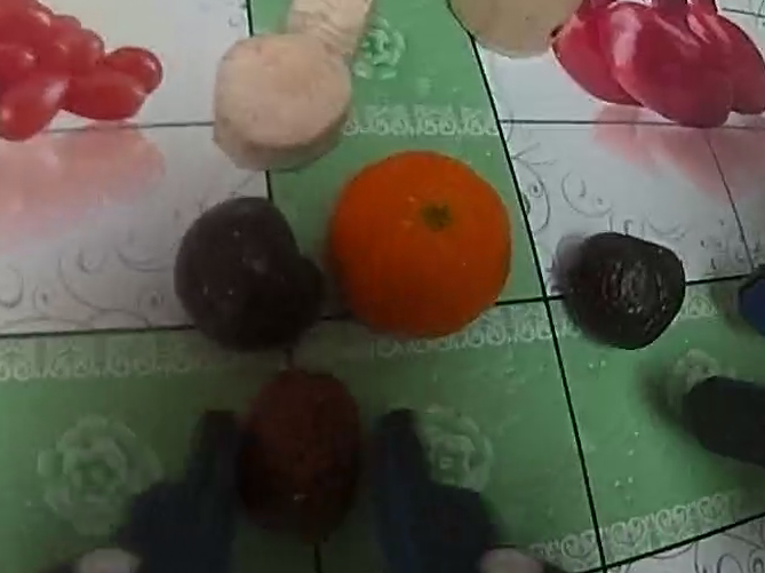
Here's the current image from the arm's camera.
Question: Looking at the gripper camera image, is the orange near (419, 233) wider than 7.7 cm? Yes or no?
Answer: no

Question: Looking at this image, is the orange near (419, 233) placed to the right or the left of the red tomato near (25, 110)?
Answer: right

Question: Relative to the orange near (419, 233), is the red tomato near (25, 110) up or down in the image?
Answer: up

